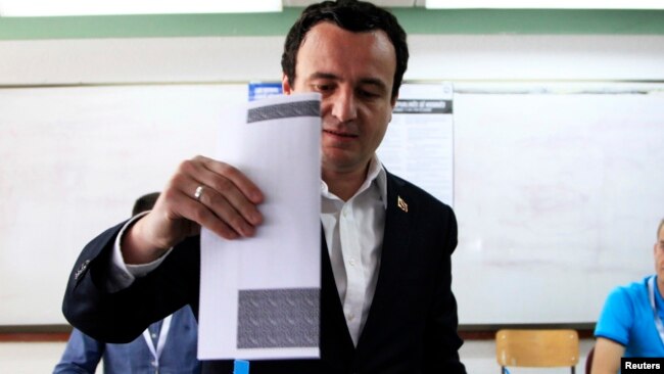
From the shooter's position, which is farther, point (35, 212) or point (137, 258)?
point (35, 212)

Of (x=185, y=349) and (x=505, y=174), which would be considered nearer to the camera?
(x=185, y=349)

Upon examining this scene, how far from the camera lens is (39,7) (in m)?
2.39

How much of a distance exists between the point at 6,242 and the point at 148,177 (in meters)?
0.80

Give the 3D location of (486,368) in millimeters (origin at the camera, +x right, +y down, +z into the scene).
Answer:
(790, 926, 2535)

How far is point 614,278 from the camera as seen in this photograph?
255cm

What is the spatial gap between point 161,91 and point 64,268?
105cm

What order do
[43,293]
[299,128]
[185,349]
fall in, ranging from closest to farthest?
[299,128] → [185,349] → [43,293]

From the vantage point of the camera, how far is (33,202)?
2.58 metres

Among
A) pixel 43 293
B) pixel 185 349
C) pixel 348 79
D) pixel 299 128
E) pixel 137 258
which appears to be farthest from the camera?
pixel 43 293

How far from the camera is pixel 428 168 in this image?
2572mm

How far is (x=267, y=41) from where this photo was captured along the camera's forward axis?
2.65 meters

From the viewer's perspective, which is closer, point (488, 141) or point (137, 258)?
point (137, 258)

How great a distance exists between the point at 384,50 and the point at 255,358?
0.54 meters

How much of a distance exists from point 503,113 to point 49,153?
2383mm

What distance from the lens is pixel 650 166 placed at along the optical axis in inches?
102

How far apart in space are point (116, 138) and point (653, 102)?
2.82 m

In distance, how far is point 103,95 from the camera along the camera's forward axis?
2613mm

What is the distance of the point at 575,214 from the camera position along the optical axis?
2.58m

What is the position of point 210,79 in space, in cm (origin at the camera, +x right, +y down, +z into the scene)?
(-64, -57, 264)

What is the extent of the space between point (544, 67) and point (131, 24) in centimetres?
222

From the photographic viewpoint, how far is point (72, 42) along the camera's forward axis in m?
2.65

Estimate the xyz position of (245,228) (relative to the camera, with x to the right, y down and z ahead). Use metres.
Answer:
(-0.10, 0.05, 0.55)
